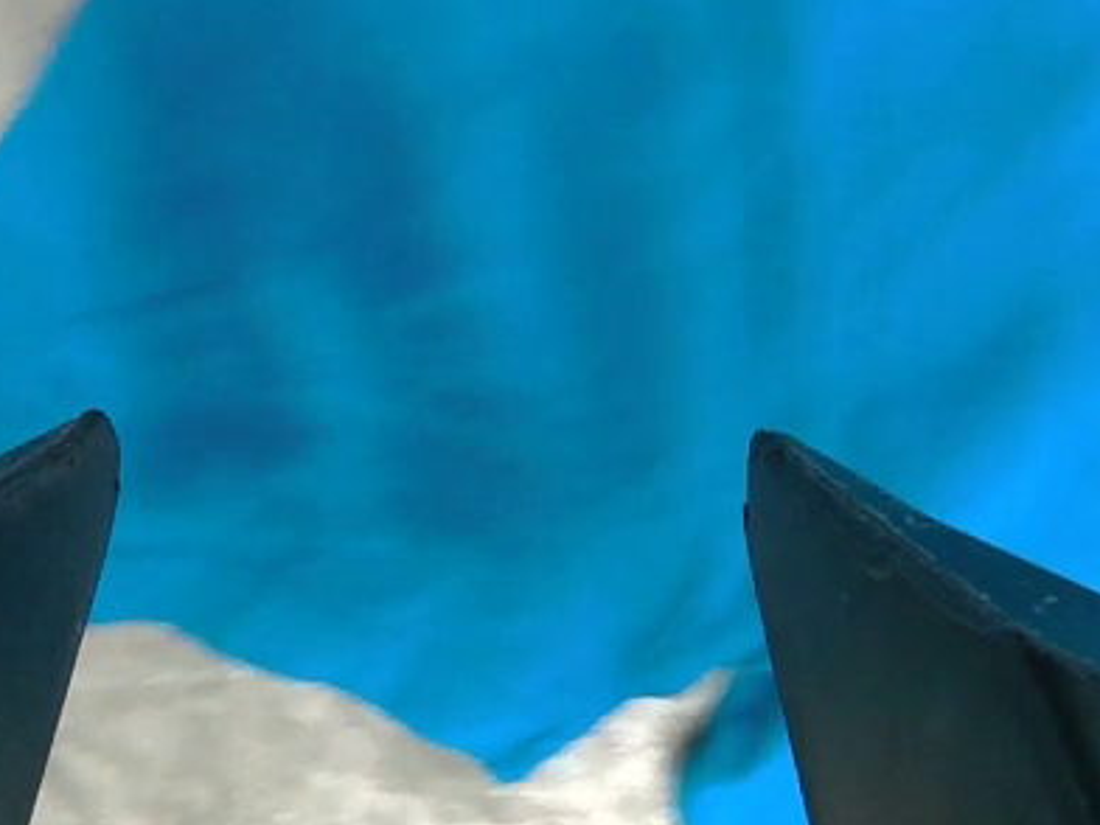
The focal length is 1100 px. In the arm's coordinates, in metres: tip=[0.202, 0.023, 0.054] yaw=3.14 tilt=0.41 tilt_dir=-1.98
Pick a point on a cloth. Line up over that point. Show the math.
Cloth: pixel (632, 51)
Going straight down, the gripper lands at: (395, 296)
Offset right in the picture ≈ 0.038 m
Offset up in the picture ≈ 0.041 m
Picture right, in the arm's axes = (cos(yaw), sin(yaw)) = (cos(3.14), sin(3.14)) = (-1.000, 0.002)
Picture up, in the arm's axes = (-sin(yaw), cos(yaw)) = (-0.002, -1.000)
Move = offset right * picture right + offset up * picture up = 0.038 * (-1.000, 0.002) + 0.041 * (-0.002, -1.000) = (-0.038, -0.041) m
Target = tip + move = (0.202, 0.023) + (-0.038, -0.041) = (0.164, -0.018) m
Length of the move = sqrt((-0.038)^2 + (-0.041)^2) = 0.056 m
Lined up already (within 0.02 m)? 0.056 >= 0.02, so no
